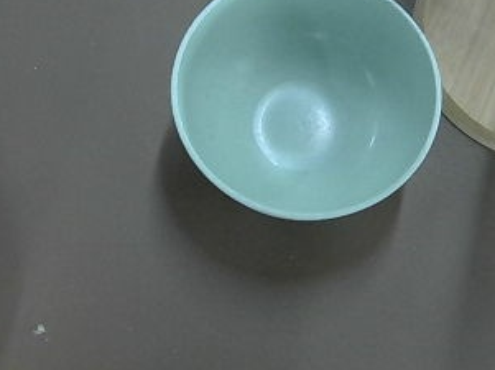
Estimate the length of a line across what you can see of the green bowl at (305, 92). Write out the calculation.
Physical span ≈ 13.4 cm
Edges: (170, 95), (441, 95)
Apparent span = 441 - 170 = 271 px
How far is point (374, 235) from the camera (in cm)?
41.4
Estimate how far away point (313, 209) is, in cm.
37.5
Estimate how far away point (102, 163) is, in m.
0.419
